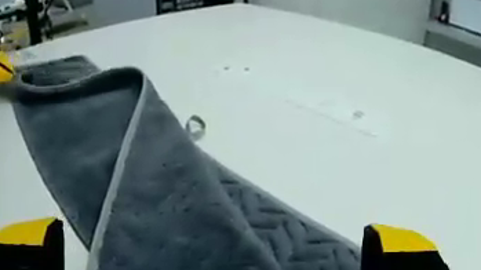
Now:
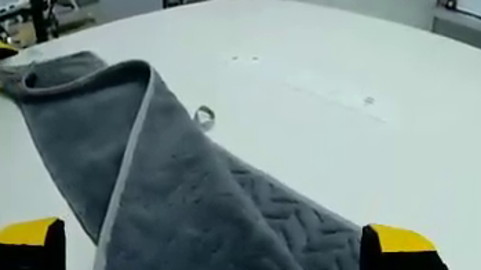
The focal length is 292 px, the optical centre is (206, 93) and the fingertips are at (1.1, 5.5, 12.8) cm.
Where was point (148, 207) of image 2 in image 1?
[139, 214]
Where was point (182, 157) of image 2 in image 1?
[173, 166]
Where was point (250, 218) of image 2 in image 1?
[237, 227]
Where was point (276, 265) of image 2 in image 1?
out of view
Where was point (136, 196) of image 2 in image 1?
[127, 203]
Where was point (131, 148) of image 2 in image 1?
[123, 155]
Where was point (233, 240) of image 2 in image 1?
[221, 248]
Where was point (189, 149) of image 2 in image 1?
[180, 158]
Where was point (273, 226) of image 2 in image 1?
[260, 236]
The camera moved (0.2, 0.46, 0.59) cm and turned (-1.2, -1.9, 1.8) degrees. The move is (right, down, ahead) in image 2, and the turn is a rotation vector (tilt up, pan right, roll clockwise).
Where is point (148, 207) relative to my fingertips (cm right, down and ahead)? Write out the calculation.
Same point in image 1: (139, 214)
Lens distortion: too large to triangulate
Estimated depth ~ 19.3 cm
Right of the camera ~ -4.1 cm
Down from the camera ~ 8.0 cm
From the fingertips = (right, down, depth) - fingertips = (-4.1, 8.0, 19.3) - (1.1, 5.5, 12.8) = (-5.2, 2.5, 6.5) cm
Between the fingers? no
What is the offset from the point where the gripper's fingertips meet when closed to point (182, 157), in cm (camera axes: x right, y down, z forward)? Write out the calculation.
Same point in image 1: (173, 166)
Lens distortion: small
With the camera's turn undone = (173, 166) rotated by (1.2, 1.9, -1.8) degrees = (185, 160)
Shift in x = 185 - 182 = 3 px, too small to triangulate
Estimated depth ~ 23.2 cm
Right of the camera = (x - centre x) * depth / focal length = (182 - 206) * 23.2 / 292 = -1.9 cm
Down from the camera = (y - centre y) * depth / focal length = (157 - 93) * 23.2 / 292 = 5.1 cm
From the fingertips = (right, down, depth) - fingertips = (-1.9, 5.1, 23.2) - (1.1, 5.5, 12.8) = (-3.0, -0.4, 10.4) cm
Between the fingers? no
